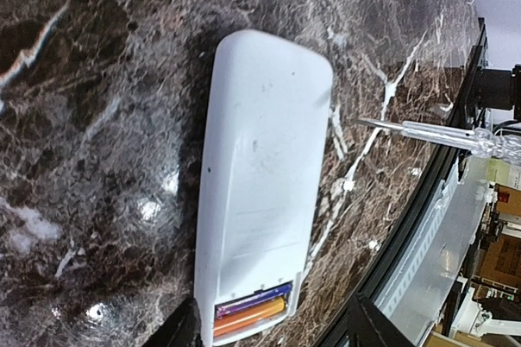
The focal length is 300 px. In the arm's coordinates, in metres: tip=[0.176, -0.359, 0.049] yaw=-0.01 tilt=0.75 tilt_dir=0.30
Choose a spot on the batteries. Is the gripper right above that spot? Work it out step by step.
Batteries: at (252, 308)
Going straight down, the gripper lands at: (237, 282)
Offset right in the picture: about 0.008 m
Offset up in the picture: about -0.020 m
Picture right, in the arm's axes = (cos(yaw), sin(yaw)) = (cos(-0.01), sin(-0.01)) = (1.000, -0.010)
Picture up, in the arm's axes = (-sin(yaw), cos(yaw)) = (0.010, 1.000)
Move = offset right * picture right + offset up * picture up = 0.008 * (1.000, -0.010) + (-0.020) * (0.010, 1.000) = (0.008, -0.020) m
New position = tip + move = (0.176, -0.359) + (0.008, -0.020) = (0.184, -0.379) m
Distance to move = sqrt(0.008^2 + (-0.020)^2) = 0.022 m
Lined up (within 0.02 m)? 0.022 >= 0.02, so no
